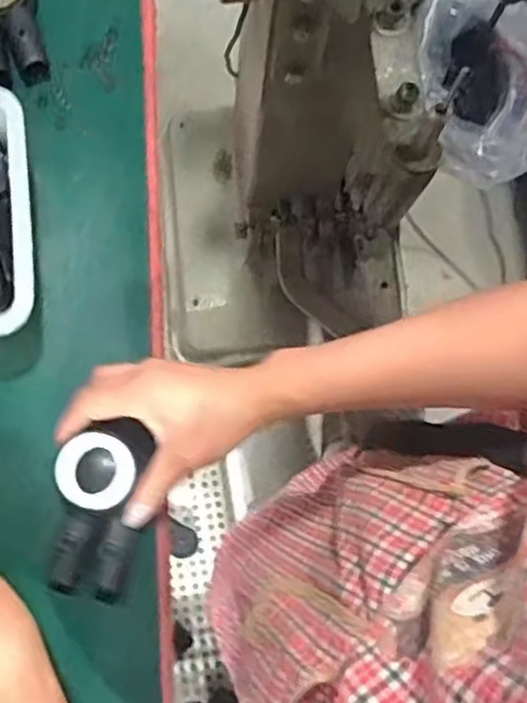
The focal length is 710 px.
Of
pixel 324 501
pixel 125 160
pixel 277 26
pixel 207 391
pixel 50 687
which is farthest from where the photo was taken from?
pixel 277 26

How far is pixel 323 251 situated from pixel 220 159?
281mm

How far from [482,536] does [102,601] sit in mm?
265

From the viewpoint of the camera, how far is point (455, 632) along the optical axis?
28.5 cm

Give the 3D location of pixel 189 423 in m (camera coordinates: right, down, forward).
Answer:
(-0.047, 0.046, 0.445)

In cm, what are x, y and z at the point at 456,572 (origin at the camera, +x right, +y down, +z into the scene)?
(8.5, 9.8, 32.5)

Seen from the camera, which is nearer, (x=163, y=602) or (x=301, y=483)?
(x=163, y=602)

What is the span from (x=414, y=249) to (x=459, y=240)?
89 mm

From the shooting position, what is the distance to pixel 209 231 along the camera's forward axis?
4.473 feet

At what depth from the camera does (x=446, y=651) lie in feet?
0.906

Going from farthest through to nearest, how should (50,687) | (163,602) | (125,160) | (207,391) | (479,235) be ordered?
(479,235) > (125,160) > (163,602) > (207,391) > (50,687)

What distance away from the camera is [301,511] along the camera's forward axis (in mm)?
647

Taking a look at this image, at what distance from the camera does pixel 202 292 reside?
1330 millimetres

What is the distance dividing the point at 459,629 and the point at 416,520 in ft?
0.553

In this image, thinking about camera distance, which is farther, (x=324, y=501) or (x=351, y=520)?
(x=324, y=501)

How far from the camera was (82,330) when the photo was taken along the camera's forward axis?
0.521m

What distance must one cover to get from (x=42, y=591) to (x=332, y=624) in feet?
0.643

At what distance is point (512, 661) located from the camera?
24.4 cm

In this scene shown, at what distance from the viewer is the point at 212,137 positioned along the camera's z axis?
140.3 cm

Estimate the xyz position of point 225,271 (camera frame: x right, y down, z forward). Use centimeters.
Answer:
(-7.4, -14.8, 133.1)

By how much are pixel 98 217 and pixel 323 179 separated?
0.778m

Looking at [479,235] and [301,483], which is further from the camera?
[479,235]

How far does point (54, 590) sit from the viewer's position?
0.473 m
